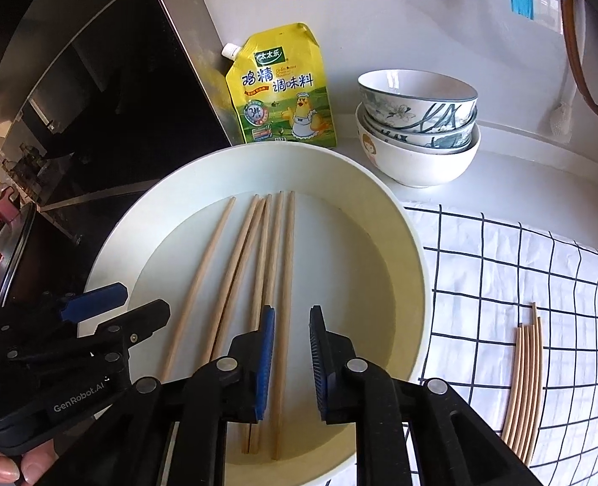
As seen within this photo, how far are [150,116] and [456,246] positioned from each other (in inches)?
15.25

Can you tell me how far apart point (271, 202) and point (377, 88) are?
0.540ft

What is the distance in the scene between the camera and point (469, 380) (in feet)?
0.516

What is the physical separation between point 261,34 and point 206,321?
0.329 meters

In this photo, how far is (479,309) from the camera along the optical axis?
0.186 m

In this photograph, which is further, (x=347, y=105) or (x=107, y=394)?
(x=347, y=105)

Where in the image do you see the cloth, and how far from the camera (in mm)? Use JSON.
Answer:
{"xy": [476, 348], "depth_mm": 170}

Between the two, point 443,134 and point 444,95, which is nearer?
point 443,134

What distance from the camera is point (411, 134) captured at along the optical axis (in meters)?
0.192

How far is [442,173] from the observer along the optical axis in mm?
214

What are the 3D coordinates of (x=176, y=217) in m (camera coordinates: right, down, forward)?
(-0.140, -0.030, 0.274)

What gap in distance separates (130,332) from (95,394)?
0.162 ft

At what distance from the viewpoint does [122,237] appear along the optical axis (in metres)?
0.230

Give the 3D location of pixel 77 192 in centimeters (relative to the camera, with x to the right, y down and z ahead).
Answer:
(-54.0, -13.4, 45.6)

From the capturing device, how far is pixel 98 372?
7.0cm

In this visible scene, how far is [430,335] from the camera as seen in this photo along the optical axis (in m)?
0.187

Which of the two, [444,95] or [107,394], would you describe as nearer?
[107,394]

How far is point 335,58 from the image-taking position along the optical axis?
25.8 cm
